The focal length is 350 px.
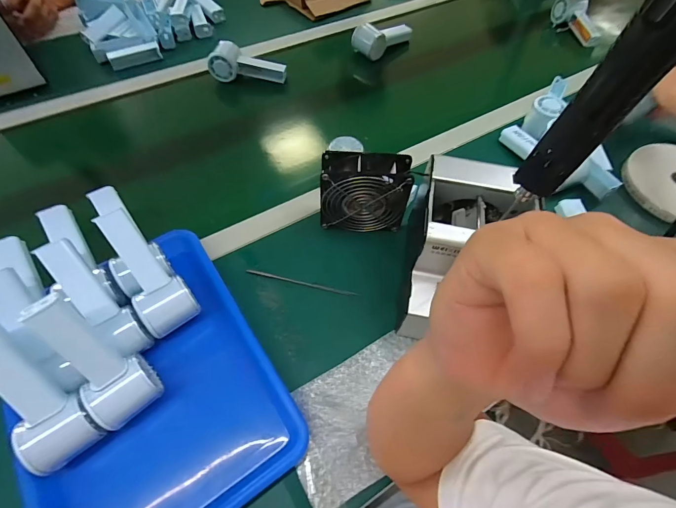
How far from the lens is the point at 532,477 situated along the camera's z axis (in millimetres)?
233

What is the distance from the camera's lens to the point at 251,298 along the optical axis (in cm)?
46.9

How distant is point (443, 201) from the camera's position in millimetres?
426

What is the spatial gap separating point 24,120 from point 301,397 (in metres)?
0.788

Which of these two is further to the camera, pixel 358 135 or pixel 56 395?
pixel 358 135

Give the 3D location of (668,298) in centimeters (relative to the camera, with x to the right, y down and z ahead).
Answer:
(8.7, 1.2, 9.3)

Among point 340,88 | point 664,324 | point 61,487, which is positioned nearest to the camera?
point 664,324

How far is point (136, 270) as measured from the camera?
0.405 m

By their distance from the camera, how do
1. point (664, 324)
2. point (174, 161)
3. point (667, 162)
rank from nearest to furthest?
point (664, 324) → point (667, 162) → point (174, 161)

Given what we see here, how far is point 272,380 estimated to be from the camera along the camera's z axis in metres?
0.397

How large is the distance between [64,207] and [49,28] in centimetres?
62.7

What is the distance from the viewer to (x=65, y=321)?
1.090ft

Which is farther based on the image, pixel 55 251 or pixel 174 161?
pixel 174 161

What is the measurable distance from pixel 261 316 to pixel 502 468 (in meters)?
0.305

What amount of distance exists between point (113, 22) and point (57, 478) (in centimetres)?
87.4

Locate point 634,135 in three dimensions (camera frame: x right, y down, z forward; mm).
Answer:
(602, -241, 720)

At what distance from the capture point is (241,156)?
825 millimetres

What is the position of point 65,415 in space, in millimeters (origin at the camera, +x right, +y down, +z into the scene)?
(-267, 159, 348)

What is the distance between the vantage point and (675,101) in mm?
572

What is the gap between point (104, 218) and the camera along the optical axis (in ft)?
1.285

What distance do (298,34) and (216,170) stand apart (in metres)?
0.368

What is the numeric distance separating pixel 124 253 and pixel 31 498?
0.795 ft
